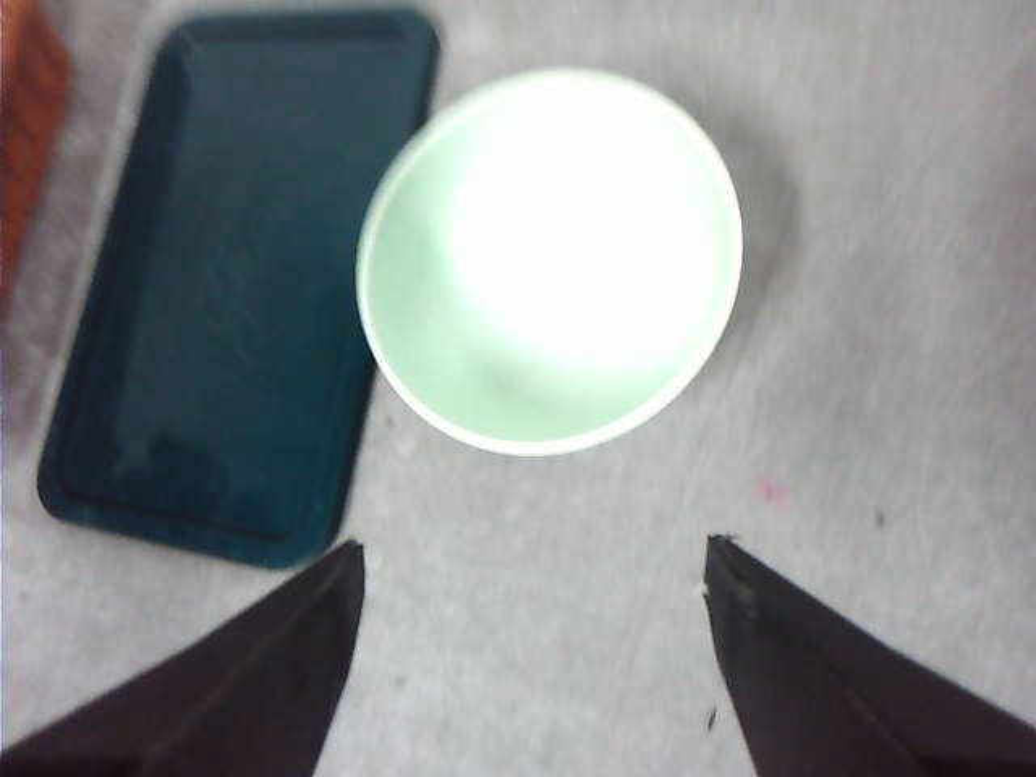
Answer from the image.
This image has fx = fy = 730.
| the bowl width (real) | 13.8 cm |
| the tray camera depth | 34.3 cm |
